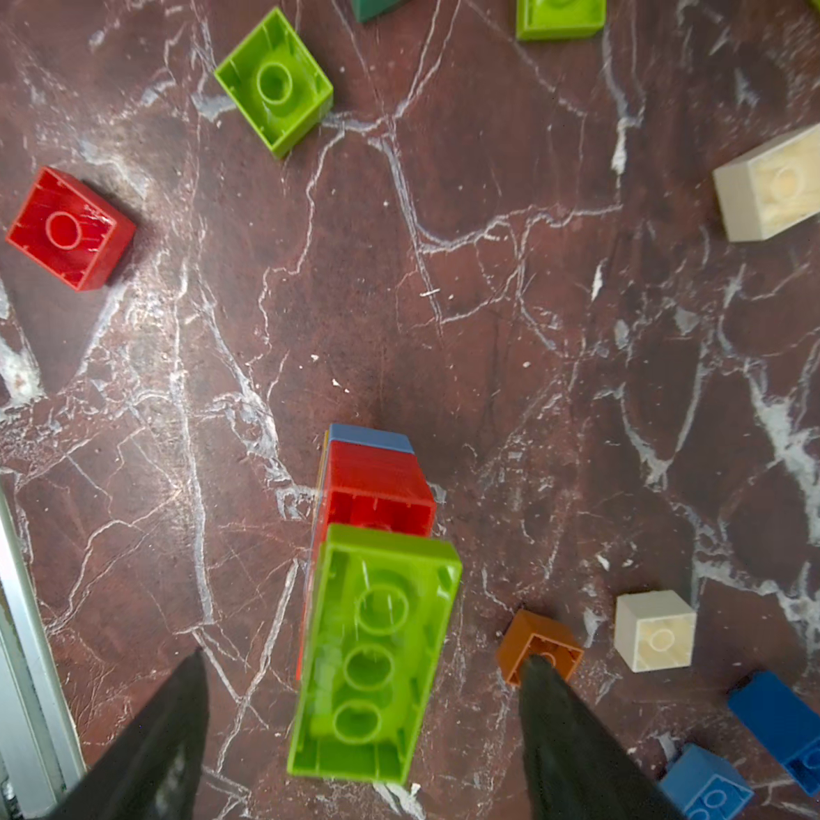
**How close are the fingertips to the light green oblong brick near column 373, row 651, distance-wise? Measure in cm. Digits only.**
2.1

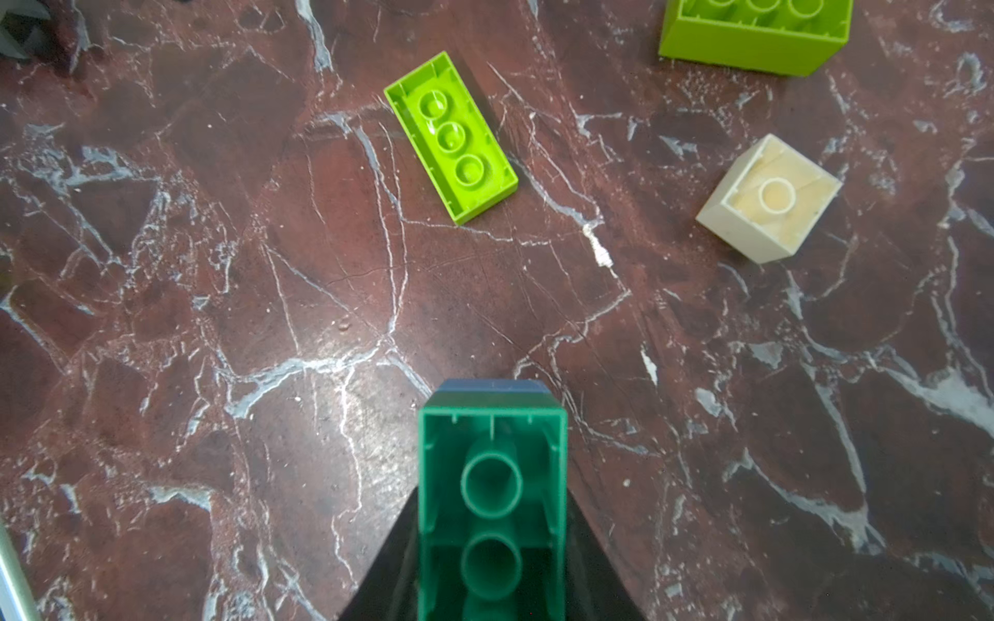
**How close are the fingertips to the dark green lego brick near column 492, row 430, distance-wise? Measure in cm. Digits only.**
2.8

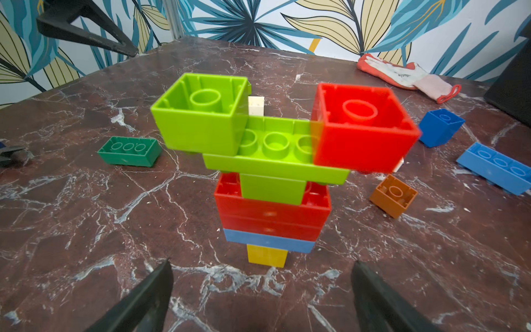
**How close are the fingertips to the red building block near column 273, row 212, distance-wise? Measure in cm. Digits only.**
2.8

